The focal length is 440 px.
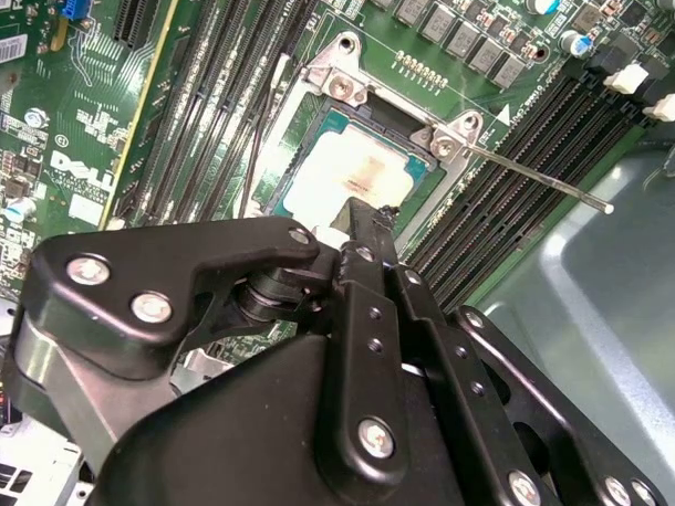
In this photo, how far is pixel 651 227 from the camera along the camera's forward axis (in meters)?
0.162

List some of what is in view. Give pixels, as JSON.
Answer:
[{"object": "thin steel locking lever", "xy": [551, 182]}]

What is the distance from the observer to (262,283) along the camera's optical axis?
0.105 meters

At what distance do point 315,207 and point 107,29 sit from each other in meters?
0.099

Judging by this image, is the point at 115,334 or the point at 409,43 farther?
the point at 409,43

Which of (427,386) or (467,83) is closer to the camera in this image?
(427,386)

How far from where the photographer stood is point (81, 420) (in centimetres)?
6.3

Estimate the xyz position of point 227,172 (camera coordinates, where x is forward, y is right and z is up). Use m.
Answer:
(0.180, -0.046, 0.033)

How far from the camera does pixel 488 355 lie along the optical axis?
11.0 cm

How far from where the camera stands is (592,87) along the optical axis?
0.494 feet

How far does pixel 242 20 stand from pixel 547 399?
0.148m

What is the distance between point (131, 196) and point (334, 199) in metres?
0.083

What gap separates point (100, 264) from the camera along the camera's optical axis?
69 mm

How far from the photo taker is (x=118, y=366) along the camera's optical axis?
0.211 feet

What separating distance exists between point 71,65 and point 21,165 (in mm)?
51

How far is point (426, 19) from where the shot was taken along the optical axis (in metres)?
0.147

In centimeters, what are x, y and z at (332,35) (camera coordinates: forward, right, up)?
(15.3, -0.2, 7.6)

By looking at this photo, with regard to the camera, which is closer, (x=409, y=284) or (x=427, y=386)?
(x=427, y=386)
